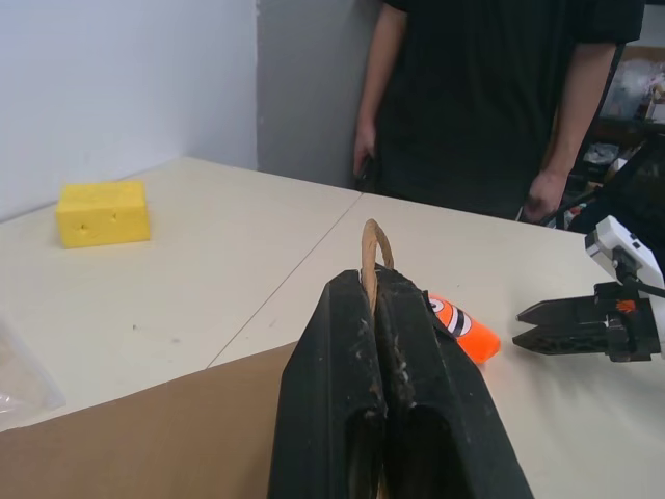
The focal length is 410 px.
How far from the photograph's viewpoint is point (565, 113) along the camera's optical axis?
0.824 metres

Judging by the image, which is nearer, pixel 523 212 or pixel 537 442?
pixel 537 442

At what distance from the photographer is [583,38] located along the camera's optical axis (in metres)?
0.759

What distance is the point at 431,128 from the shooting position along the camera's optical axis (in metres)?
0.854

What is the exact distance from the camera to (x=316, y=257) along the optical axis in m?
0.514

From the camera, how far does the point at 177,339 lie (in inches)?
14.61

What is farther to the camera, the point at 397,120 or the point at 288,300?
the point at 397,120

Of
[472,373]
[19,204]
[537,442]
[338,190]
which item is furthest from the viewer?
[338,190]

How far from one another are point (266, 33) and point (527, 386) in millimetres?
937

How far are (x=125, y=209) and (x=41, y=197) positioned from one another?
0.186 m

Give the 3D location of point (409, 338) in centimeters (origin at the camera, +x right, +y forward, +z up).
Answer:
(1.2, 6.5, -1.4)

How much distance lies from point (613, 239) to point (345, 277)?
303 mm

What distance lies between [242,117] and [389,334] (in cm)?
98.8

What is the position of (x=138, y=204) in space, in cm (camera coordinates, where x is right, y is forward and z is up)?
(-24.3, 50.3, 5.9)

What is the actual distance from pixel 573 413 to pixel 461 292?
6.72 inches

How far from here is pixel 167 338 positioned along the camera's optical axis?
37.1 cm

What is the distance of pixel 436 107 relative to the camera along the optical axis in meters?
0.839

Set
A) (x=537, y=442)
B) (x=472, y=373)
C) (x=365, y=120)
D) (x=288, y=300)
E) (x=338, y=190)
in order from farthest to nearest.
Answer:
1. (x=365, y=120)
2. (x=338, y=190)
3. (x=288, y=300)
4. (x=537, y=442)
5. (x=472, y=373)

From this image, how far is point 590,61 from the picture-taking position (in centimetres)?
77.9

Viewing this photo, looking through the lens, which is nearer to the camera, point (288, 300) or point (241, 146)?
point (288, 300)

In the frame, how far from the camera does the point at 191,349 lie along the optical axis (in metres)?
0.360

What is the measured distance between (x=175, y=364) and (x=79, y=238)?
0.256m

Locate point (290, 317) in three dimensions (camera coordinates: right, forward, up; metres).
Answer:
(-0.044, 0.407, -0.066)
